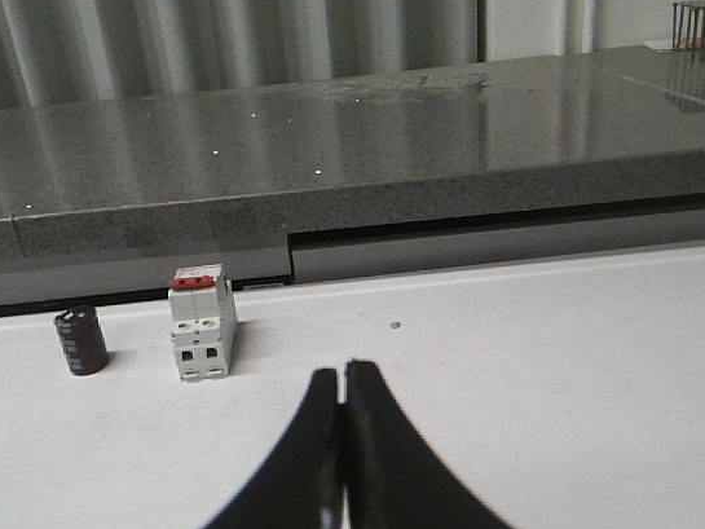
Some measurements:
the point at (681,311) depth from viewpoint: 0.507 m
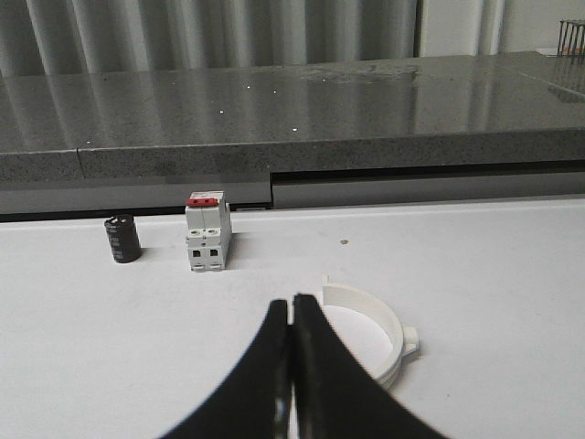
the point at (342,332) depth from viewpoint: 0.383 m
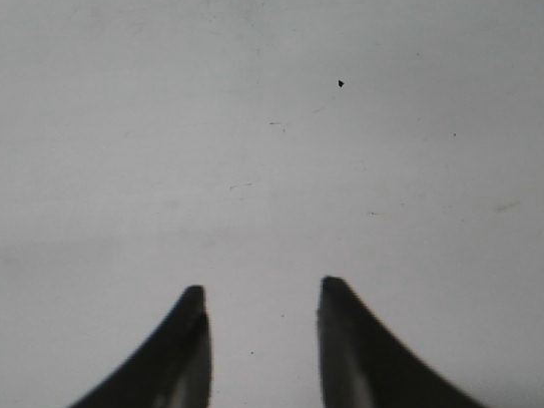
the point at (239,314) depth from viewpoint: 0.306 m
